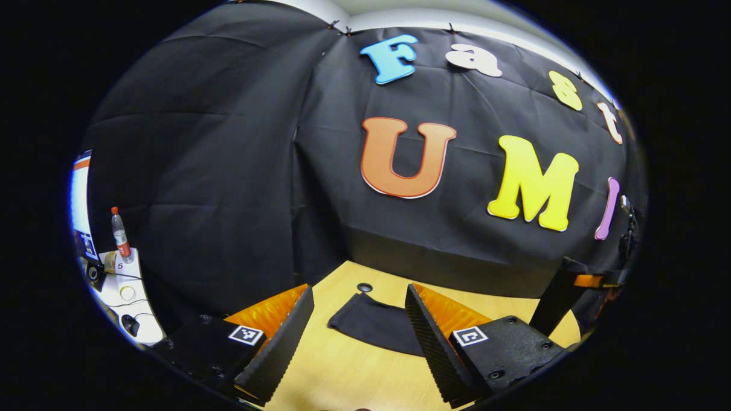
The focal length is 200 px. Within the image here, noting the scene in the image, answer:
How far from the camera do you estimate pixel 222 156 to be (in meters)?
0.494

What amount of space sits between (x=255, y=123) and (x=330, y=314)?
2.408ft

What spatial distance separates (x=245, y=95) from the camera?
1.600ft

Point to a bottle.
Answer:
[120, 235]

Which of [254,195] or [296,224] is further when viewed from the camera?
[296,224]

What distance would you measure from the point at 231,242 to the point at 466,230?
798 millimetres

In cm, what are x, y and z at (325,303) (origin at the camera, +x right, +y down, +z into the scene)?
(-11.2, 30.6, 46.3)

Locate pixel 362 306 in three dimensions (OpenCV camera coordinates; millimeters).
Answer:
(-7, 305, 451)

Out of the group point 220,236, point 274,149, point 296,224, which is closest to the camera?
point 220,236

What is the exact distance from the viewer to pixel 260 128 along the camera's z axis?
1.883ft

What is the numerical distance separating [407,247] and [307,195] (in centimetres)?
43.3

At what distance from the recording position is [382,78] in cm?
61.0

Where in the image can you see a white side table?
(122,285)

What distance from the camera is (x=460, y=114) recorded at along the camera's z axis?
520 millimetres

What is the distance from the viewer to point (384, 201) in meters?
0.638

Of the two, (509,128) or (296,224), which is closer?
(509,128)

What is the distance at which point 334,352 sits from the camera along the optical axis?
11.38 inches

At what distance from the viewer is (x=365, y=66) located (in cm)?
63.0

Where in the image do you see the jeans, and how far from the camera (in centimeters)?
[380, 323], 39.0 centimeters

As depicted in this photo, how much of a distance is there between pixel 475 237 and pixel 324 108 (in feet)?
2.479
